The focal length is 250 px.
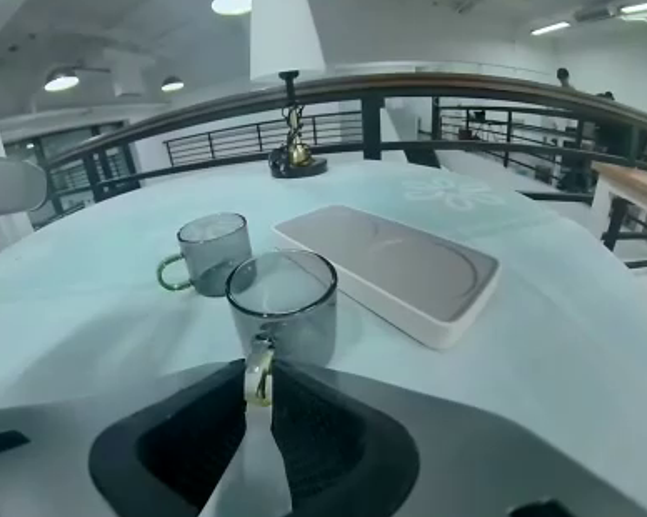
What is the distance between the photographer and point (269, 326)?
0.367 ft

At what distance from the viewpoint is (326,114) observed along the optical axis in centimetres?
465.1

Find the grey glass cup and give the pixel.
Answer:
(282, 304)

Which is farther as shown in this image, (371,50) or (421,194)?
(371,50)

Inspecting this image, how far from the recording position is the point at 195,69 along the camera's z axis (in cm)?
364.3

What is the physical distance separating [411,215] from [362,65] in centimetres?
541.6

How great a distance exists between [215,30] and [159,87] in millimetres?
1718

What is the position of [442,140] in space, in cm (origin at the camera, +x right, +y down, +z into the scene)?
(42.8, -39.6, 82.3)

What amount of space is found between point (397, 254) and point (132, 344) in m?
0.200

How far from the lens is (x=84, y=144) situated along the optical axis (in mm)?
784

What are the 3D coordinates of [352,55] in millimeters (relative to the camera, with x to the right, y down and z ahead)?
(738, -3786, 4052)

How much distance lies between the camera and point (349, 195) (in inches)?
14.81

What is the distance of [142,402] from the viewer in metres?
0.101

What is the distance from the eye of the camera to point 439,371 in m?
0.125

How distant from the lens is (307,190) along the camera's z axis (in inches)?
16.16

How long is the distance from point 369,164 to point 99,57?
4.826 meters

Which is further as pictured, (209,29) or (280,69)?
(209,29)

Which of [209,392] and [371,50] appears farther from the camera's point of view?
[371,50]
